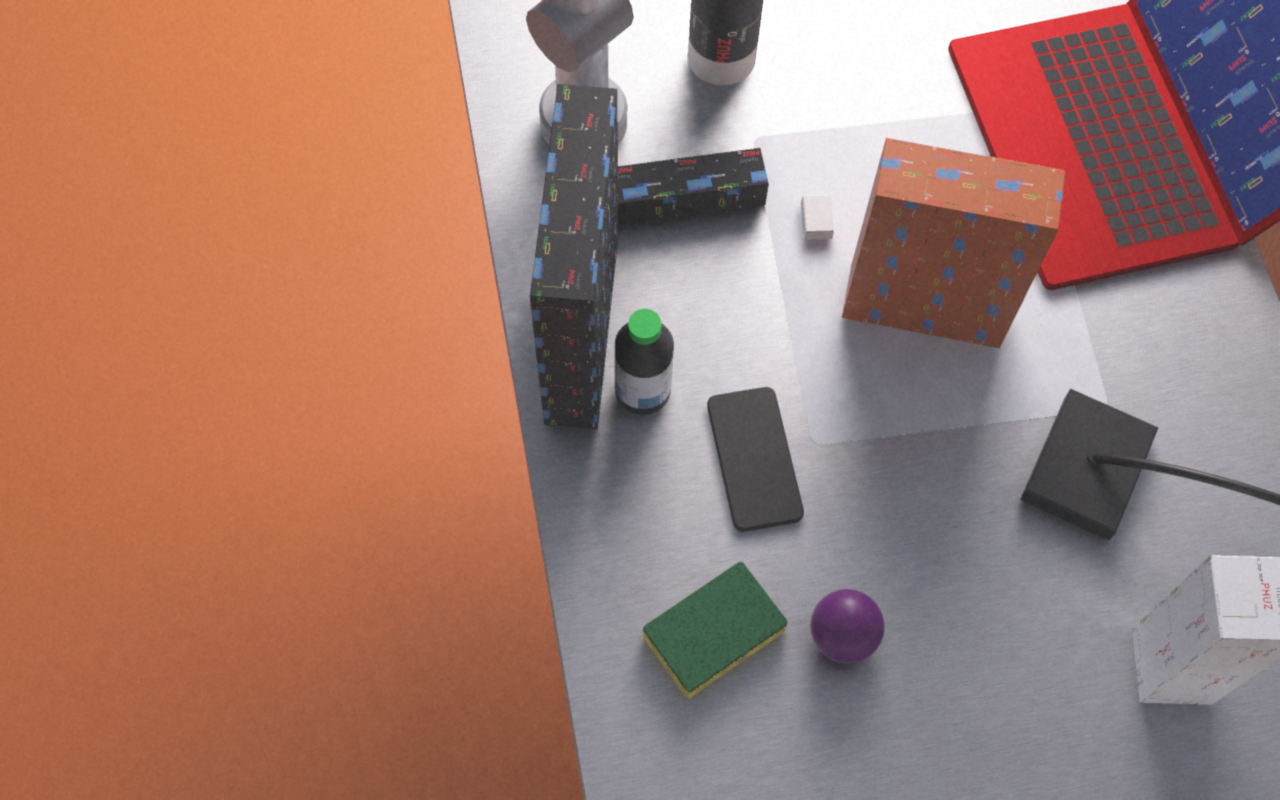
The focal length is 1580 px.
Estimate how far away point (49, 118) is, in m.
2.44
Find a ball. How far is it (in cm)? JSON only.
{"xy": [847, 626], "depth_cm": 139.1}
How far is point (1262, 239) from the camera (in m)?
2.02
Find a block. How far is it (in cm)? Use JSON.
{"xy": [817, 217], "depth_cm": 161.7}
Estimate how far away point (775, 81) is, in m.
1.71
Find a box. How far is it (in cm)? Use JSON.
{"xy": [691, 185], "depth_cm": 160.3}
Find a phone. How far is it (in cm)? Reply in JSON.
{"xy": [755, 459], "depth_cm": 151.7}
